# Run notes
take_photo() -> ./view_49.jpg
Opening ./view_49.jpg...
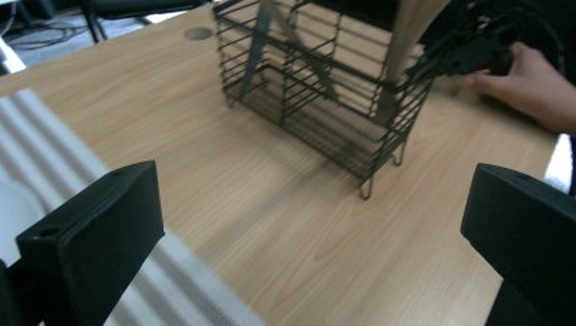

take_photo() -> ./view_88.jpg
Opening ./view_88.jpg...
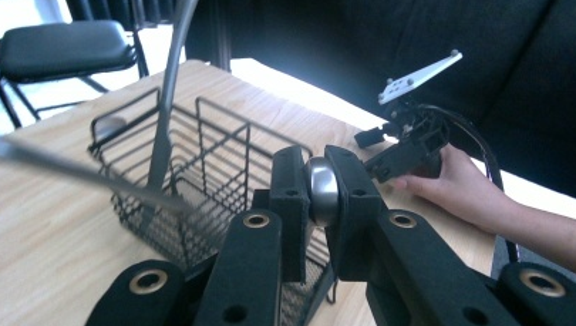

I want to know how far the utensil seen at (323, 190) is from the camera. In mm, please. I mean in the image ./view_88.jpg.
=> 88
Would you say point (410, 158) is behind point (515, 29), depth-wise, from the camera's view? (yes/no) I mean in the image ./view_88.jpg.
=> no
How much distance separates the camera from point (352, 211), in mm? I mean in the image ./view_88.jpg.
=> 79
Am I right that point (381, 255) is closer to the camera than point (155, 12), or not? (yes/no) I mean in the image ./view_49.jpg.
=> yes
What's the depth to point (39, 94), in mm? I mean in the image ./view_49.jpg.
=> 388
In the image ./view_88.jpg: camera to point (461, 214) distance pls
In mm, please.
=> 354
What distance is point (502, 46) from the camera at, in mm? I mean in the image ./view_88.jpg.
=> 943
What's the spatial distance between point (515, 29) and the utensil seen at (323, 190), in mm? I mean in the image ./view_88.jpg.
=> 1120
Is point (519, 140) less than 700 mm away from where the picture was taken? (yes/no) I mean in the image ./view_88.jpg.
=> no
